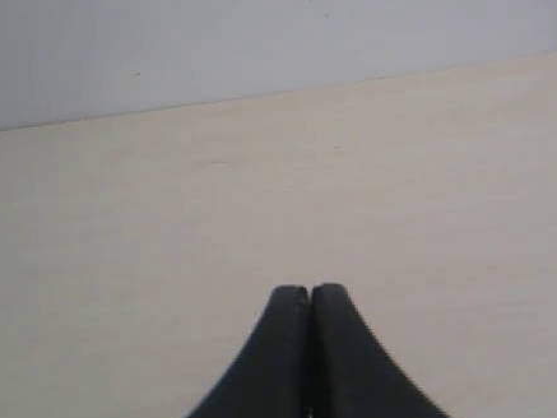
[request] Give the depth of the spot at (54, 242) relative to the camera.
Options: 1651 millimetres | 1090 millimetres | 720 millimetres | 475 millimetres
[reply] 475 millimetres
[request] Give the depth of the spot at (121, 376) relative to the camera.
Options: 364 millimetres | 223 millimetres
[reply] 364 millimetres
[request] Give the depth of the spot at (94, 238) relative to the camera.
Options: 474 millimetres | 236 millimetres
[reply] 474 millimetres
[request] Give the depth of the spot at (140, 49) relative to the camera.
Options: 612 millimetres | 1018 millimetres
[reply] 612 millimetres
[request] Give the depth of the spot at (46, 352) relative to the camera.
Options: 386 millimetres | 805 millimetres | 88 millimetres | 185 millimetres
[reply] 386 millimetres
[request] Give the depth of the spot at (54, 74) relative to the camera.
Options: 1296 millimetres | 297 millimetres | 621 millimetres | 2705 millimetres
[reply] 621 millimetres
